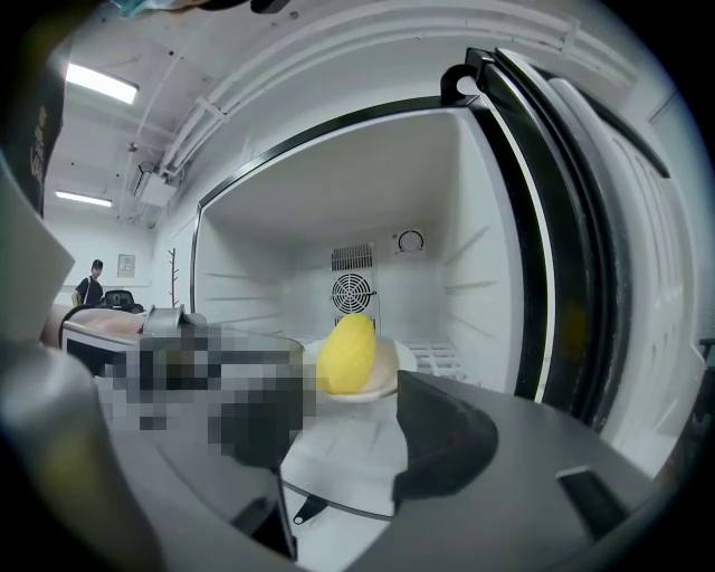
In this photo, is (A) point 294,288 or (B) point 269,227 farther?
(A) point 294,288

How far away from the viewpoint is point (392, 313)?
311 millimetres

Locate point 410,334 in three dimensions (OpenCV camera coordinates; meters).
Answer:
(0.107, 0.090, 0.298)

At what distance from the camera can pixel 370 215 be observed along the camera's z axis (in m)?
0.276

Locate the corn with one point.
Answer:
(346, 353)

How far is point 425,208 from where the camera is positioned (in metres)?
0.242

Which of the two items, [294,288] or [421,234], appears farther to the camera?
[294,288]

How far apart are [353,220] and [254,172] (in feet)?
0.597

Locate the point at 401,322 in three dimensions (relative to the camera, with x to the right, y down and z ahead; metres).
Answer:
(0.091, 0.067, 0.305)

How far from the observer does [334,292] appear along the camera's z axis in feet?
1.133

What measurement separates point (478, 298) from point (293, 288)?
1.191ft

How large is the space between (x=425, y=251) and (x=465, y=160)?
19.1cm

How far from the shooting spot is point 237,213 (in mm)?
231

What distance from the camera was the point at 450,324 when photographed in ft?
0.760

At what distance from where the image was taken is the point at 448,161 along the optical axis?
13.5 centimetres

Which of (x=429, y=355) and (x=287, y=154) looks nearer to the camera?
(x=287, y=154)

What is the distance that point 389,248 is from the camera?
0.315 m

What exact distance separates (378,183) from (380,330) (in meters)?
0.249
